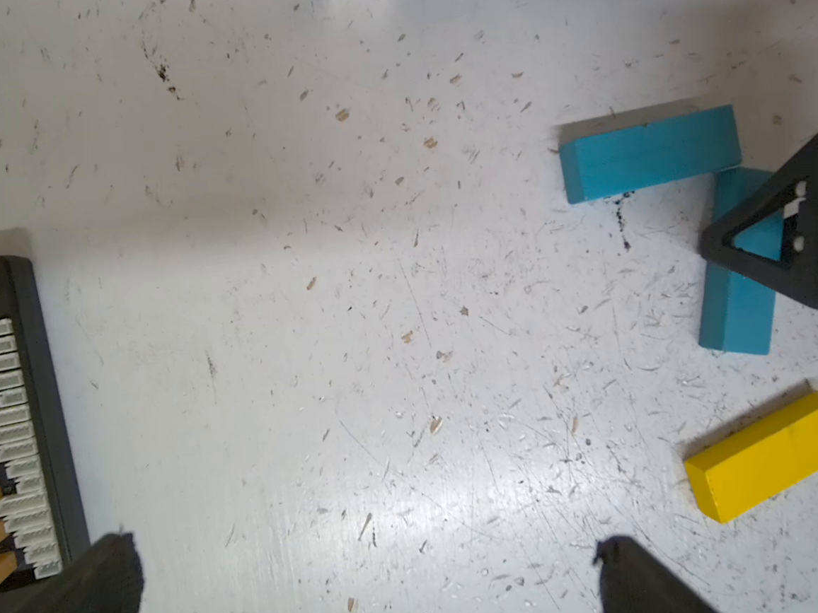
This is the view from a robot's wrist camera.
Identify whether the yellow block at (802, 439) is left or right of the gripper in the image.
With respect to the fingers, the yellow block at (802, 439) is located on the right.

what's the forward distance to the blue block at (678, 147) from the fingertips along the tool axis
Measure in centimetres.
Counting only the direction the gripper points, the blue block at (678, 147) is ahead of the jaw tips by 18 centimetres.

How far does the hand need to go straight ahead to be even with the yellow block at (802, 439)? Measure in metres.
Along the tool axis, the yellow block at (802, 439) sits beyond the tool tip by 0.13 metres.

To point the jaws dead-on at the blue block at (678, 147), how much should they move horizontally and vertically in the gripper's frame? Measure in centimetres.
The in-plane displacement from the gripper axis to the blue block at (678, 147) amounts to 16 centimetres to the right and 4 centimetres up.

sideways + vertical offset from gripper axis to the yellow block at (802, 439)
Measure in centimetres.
The in-plane displacement from the gripper axis to the yellow block at (802, 439) amounts to 24 centimetres to the right and 10 centimetres down.

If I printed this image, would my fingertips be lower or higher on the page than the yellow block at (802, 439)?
The fingertips are lower in the image.

